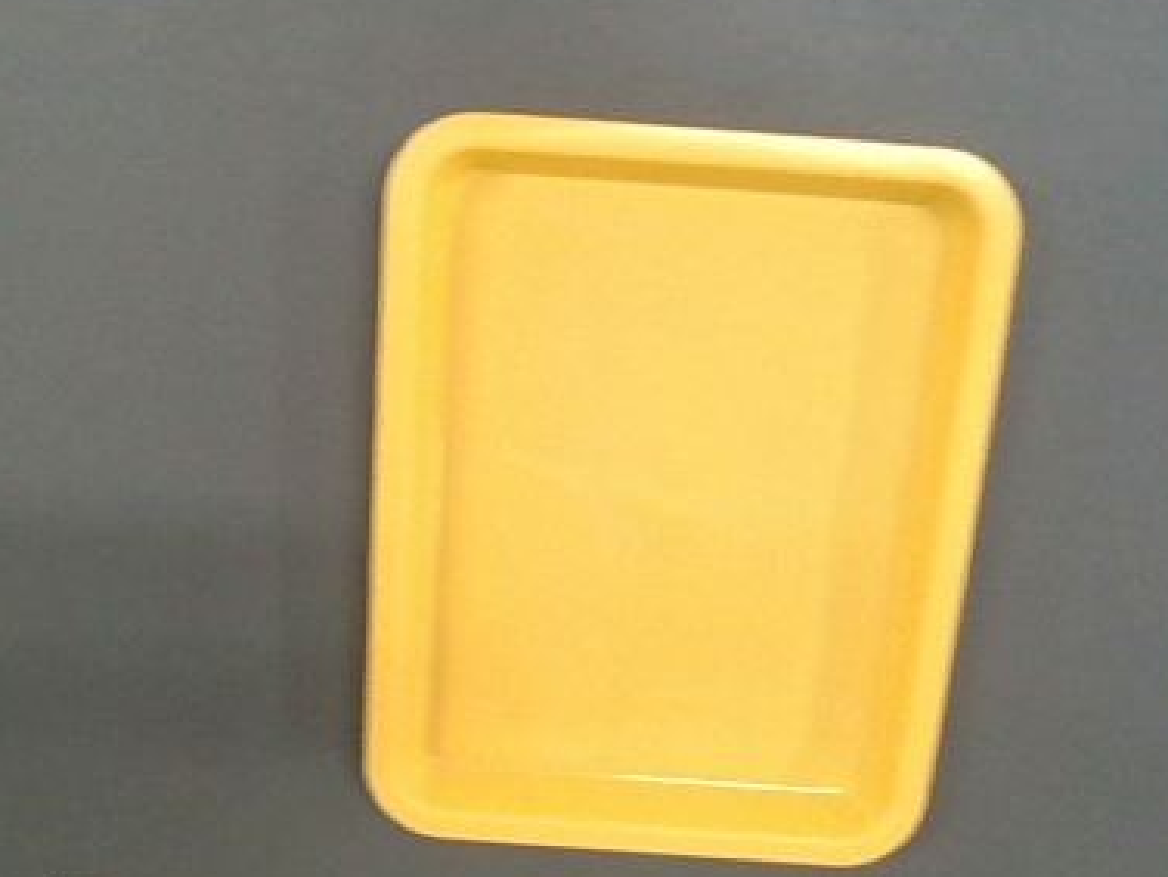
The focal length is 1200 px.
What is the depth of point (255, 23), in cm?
51.2
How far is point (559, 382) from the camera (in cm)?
54.5
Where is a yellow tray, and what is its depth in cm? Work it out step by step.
Pixel: (686, 484)
Endpoints: (656, 852), (708, 132)
Apparent size = √((708 - 656)² + (852 - 132)²) = 722 px
True size ≈ 33.2 cm
Distance = focal length × true size / apparent size = 1200 × 33.2 / 722 = 55.2 cm
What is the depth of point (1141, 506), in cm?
55.3
